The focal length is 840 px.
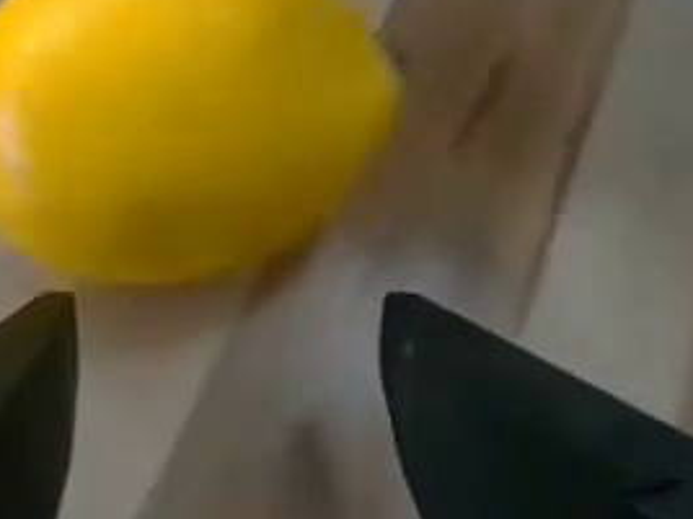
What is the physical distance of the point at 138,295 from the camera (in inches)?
5.52

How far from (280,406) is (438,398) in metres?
0.05

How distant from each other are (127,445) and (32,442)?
0.06 meters

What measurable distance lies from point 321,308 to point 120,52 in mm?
58

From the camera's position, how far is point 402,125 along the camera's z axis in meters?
0.16

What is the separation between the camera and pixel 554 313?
154mm

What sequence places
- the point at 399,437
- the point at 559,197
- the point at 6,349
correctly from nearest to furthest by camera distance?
the point at 6,349 < the point at 399,437 < the point at 559,197

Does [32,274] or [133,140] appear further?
[32,274]

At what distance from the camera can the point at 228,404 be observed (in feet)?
0.45

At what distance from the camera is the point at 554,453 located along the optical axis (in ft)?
0.24

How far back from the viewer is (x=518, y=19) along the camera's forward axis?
0.578ft

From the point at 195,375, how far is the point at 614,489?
0.08 meters

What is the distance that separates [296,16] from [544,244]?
0.07 metres

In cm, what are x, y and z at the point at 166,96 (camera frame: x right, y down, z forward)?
(-2.4, -2.2, 11.0)

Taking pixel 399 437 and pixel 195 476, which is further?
pixel 195 476

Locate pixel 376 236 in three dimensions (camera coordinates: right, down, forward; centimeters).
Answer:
(0.5, -0.4, 15.3)

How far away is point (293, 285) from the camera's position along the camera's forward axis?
14.6 cm

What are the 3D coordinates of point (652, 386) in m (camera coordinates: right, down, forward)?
(0.048, 0.020, 0.152)

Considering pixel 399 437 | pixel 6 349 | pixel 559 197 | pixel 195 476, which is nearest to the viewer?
pixel 6 349

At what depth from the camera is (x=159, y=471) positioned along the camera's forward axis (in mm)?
131

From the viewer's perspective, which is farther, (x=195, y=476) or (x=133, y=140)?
(x=195, y=476)

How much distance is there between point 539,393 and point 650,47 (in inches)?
4.66

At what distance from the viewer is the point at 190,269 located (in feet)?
0.41
